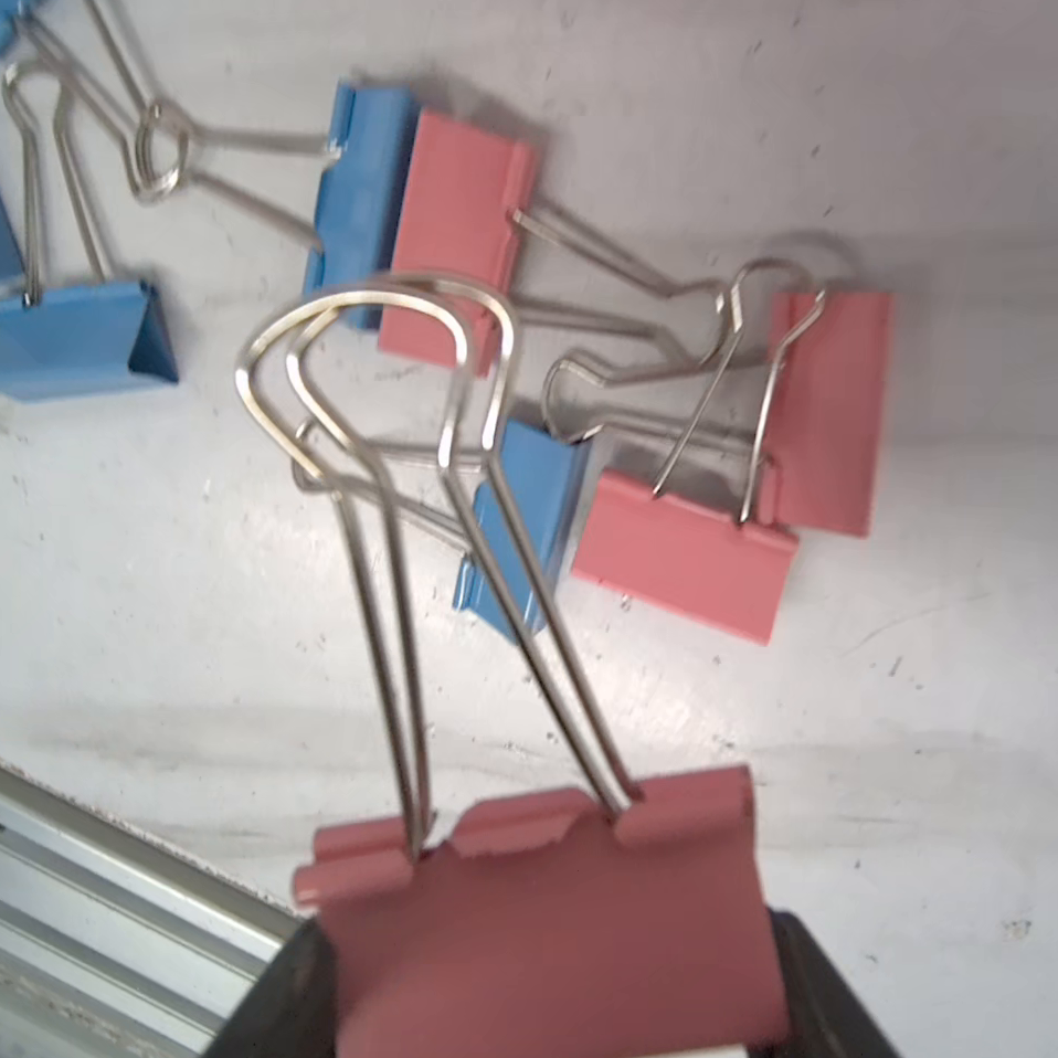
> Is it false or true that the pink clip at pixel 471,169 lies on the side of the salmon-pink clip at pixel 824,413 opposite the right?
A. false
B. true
B
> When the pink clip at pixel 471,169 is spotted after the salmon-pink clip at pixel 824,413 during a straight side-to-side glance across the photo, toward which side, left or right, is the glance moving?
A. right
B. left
B
